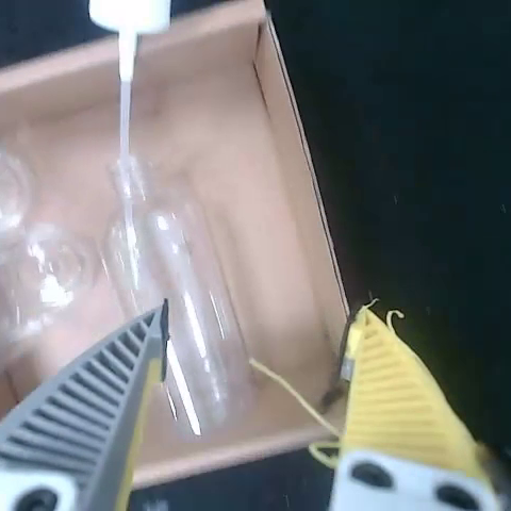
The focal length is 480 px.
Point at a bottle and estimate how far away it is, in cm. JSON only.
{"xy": [160, 256], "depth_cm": 22.2}
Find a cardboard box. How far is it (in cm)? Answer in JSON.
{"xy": [217, 121], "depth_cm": 20.7}
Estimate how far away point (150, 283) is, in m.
0.224
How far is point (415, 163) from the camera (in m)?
0.213
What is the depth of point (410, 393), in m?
0.097
